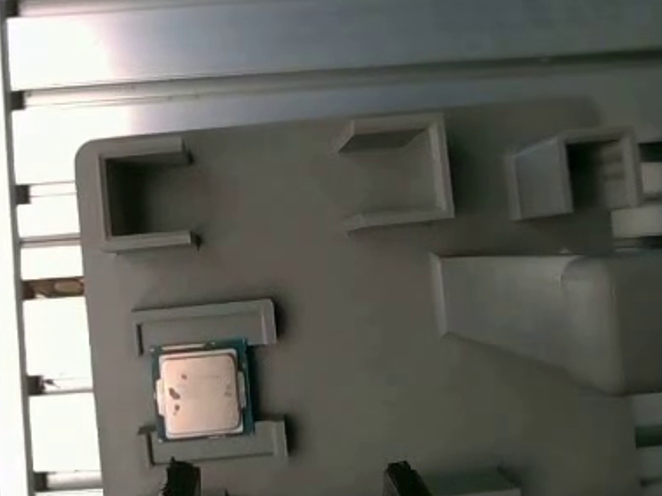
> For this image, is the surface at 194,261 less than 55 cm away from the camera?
yes
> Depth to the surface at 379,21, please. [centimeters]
29.5 cm
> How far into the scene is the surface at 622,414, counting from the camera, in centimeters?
30.1 cm
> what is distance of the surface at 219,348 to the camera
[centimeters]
26.6 cm
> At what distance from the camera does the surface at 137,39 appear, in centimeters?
28.1 cm
